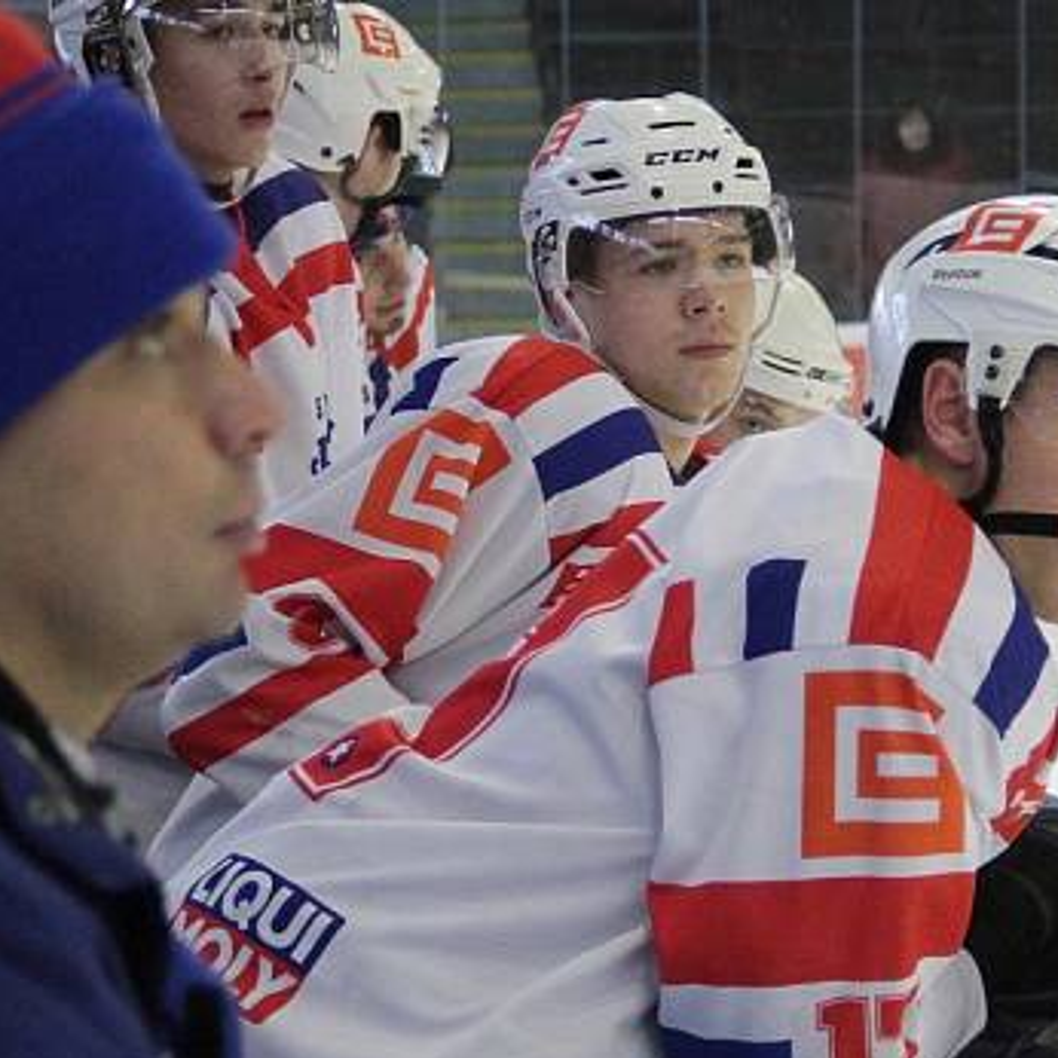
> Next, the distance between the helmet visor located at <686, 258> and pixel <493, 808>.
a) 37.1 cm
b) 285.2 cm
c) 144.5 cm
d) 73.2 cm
c) 144.5 cm
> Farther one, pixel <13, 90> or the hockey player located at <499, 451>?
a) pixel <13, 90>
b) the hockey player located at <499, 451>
b) the hockey player located at <499, 451>
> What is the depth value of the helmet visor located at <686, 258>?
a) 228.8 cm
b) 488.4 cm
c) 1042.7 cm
b) 488.4 cm
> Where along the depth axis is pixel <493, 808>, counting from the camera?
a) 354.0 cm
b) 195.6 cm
a) 354.0 cm
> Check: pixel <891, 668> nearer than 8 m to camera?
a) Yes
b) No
a) Yes
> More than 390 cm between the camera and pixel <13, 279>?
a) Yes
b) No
b) No
